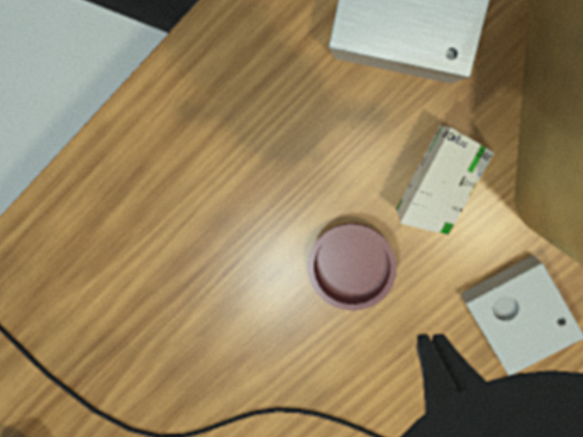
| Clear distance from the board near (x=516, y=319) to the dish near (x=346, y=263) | 5.2 centimetres |
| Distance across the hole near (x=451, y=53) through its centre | 0.7 centimetres |
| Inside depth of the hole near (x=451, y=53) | 1.2 centimetres |
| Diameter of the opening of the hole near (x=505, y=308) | 1.9 centimetres |
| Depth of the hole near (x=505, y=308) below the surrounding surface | 0.7 centimetres |
